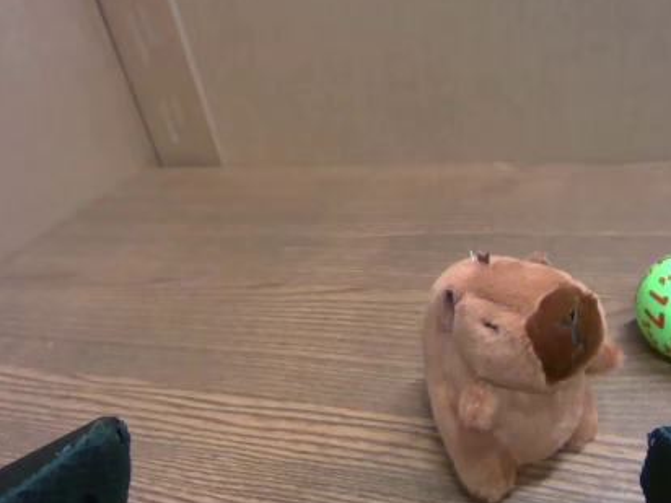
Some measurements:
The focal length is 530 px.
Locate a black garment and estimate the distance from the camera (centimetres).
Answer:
Not found
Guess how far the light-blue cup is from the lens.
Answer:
Can't see any light-blue cup
